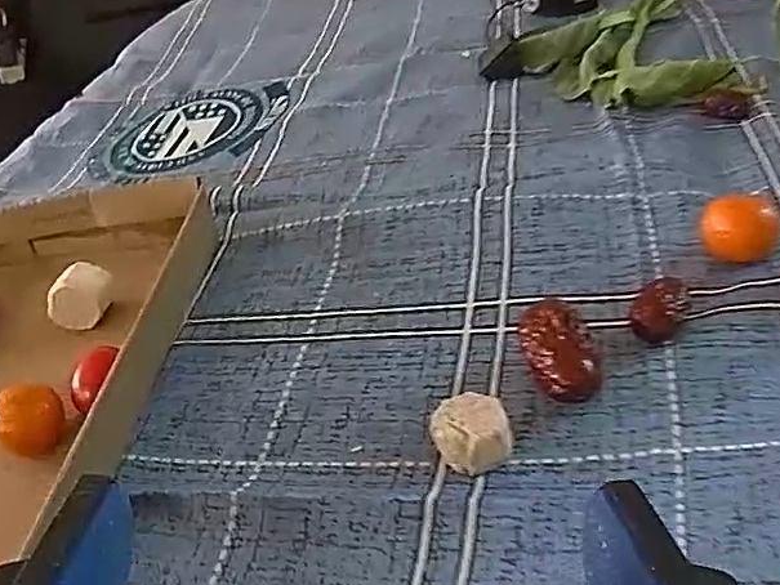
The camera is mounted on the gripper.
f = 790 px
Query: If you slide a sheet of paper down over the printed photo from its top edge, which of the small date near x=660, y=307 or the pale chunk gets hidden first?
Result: the small date
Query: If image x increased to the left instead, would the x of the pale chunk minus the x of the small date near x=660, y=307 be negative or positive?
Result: positive
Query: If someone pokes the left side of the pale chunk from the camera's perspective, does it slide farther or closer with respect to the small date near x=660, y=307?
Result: closer
